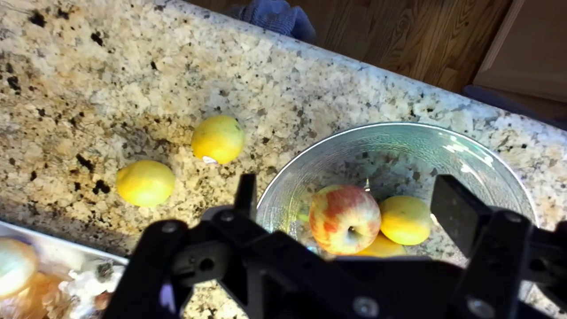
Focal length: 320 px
point [390, 60] rearward offset from the red-yellow apple seen at [343, 219]: 89.9 cm
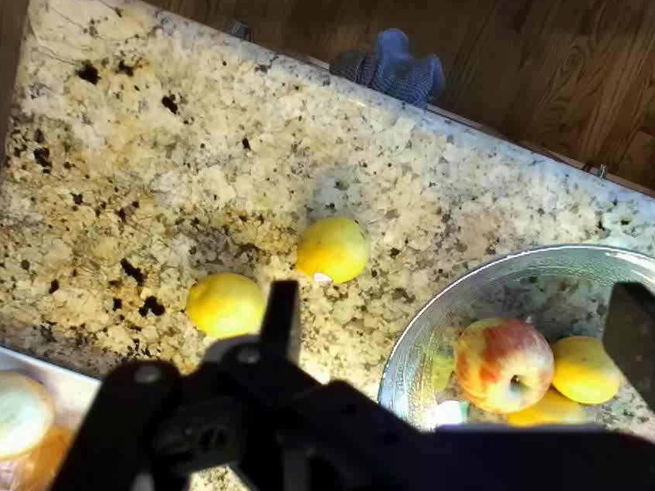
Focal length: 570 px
point [338, 42] rearward offset from the reddish-yellow apple seen at [503, 364]: 92.1 cm
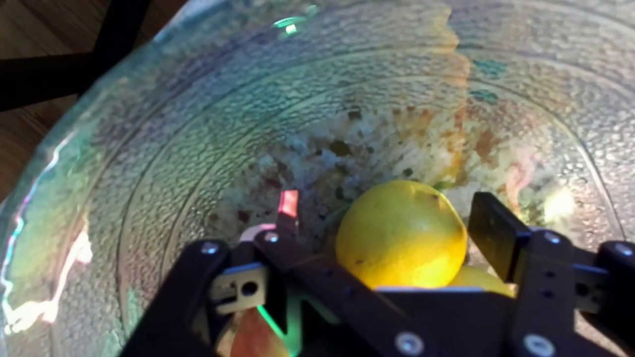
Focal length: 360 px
point [390, 230] rearward offset from point [280, 53]: 4.2 cm
